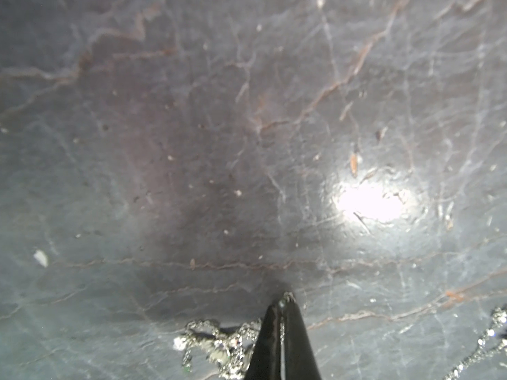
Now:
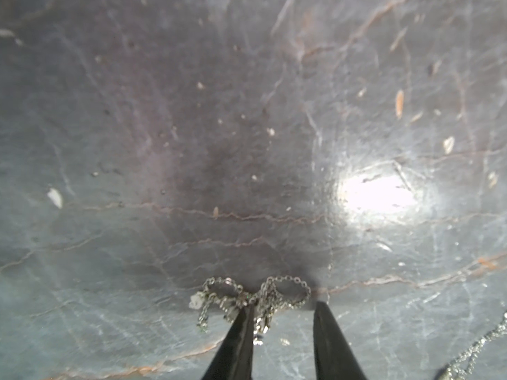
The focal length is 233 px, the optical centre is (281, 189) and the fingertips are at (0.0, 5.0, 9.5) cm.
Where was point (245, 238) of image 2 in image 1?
[221, 284]
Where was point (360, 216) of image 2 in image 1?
[328, 260]
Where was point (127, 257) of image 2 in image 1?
[111, 306]
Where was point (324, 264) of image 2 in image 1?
[299, 304]
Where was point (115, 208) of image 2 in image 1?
[98, 264]
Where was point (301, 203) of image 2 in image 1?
[271, 252]
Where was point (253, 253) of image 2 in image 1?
[231, 297]
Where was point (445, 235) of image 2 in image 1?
[411, 273]
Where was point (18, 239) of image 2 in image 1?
[7, 296]
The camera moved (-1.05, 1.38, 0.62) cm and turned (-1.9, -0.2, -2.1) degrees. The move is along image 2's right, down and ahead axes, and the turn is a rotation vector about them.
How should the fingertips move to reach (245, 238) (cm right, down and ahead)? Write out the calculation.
In image 1: (221, 284)
Lens distortion: small
Without the rotation = (221, 284) rotated by (1.9, 0.2, 2.1) degrees = (219, 273)
Shift in y = 273 − 238 = 35 px
Pixels from centre = 273 − 189 = 84 px
Depth = (focal length × move down − pixels from centre × move ahead) / shift = (233 × 1.38 − 84 × 0.62) / 35 = (321.54 − 52.08) / 35 = 269.46 / 35 = 7.7 cm
Right of the camera = (x − centre x) × depth / focal length = (245 − 281) × 7.7 / 233 = -1.2 cm
Down from the camera = (y − centre y) × depth / focal length = (238 − 189) × 7.7 / 233 = 1.6 cm
From the fingertips = (right, down, depth) − fingertips = (-1.2, 1.6, 7.7) − (0.0, 5.0, 9.5) = (-1.2, -3.4, -1.8) cm
Between the fingers? no
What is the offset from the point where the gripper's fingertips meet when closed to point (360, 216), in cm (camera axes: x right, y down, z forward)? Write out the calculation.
In image 1: (328, 260)
Lens distortion: small
Without the rotation = (328, 260) rotated by (1.9, 0.2, 2.1) degrees = (326, 253)
Shift in y = 253 − 216 = 37 px
Pixels from centre = 253 − 189 = 64 px
Depth = (focal length × move down − pixels from centre × move ahead) / shift = (233 × 1.38 − 64 × 0.62) / 37 = (321.54 − 39.68) / 37 = 281.86 / 37 = 7.6 cm
Right of the camera = (x − centre x) × depth / focal length = (360 − 281) × 7.6 / 233 = 2.6 cm
Down from the camera = (y − centre y) × depth / focal length = (216 − 189) × 7.6 / 233 = 0.9 cm
From the fingertips = (right, down, depth) − fingertips = (2.6, 0.9, 7.6) − (0.0, 5.0, 9.5) = (2.6, -4.1, -1.9) cm
Between the fingers? no
